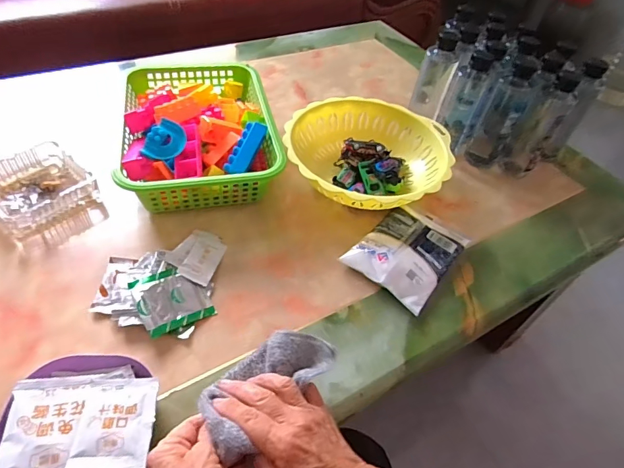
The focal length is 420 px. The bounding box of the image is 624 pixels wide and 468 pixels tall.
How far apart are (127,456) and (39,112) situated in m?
0.598

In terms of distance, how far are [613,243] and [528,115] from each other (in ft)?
0.747

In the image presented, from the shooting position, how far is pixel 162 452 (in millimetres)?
350

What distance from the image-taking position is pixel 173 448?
355mm

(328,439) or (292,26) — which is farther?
(292,26)

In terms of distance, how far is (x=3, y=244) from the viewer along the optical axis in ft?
1.680

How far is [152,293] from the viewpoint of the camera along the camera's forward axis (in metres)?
0.472

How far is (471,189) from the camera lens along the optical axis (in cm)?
67.9

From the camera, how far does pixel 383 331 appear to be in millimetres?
495

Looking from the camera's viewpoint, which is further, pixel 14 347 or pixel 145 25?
pixel 145 25

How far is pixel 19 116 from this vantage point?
2.222 ft

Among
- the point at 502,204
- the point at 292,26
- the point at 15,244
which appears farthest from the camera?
the point at 292,26

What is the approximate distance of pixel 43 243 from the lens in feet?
1.702

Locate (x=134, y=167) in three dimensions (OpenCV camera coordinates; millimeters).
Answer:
(-229, -86, 530)

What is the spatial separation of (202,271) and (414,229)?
283mm

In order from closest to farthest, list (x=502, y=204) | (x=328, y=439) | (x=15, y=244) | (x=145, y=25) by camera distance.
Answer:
(x=328, y=439), (x=15, y=244), (x=502, y=204), (x=145, y=25)

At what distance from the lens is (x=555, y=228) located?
644 millimetres

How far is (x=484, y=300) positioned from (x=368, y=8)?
133.3 centimetres

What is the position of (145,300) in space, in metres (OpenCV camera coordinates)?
(-0.185, 0.073, 0.464)

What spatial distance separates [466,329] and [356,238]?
17.5 centimetres

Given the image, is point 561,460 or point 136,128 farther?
point 561,460

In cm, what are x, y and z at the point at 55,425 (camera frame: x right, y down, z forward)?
(-22.7, 16.8, 37.2)

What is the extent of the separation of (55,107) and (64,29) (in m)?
0.587
